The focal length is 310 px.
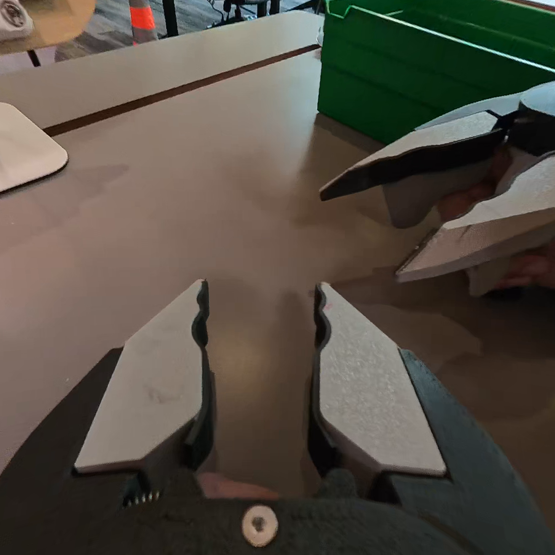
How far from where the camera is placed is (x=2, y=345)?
17.1cm

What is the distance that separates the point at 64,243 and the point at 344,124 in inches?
13.32

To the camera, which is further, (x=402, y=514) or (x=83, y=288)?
(x=83, y=288)

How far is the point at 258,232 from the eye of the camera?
261mm

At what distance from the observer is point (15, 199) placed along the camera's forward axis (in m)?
0.255

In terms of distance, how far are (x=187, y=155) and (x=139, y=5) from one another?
65.44 inches

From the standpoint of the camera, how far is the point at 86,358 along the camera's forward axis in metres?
0.172

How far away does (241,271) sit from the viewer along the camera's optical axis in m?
0.230

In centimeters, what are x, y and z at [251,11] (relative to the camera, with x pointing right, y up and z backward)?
(-26.9, 258.6, -336.1)

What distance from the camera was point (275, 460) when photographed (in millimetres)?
148

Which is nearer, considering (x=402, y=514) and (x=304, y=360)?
(x=402, y=514)

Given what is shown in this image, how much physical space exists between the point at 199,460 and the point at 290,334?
13.2 cm

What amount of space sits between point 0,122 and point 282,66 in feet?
1.252

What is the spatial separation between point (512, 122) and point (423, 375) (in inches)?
7.04

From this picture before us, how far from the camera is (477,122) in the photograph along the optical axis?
187 mm

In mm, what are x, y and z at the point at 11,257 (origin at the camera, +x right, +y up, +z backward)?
(-193, 13, -215)

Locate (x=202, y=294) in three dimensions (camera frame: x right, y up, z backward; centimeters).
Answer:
(-3.0, -0.8, -12.1)

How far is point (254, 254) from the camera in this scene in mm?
243

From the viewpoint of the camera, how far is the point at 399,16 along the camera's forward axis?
1.488ft
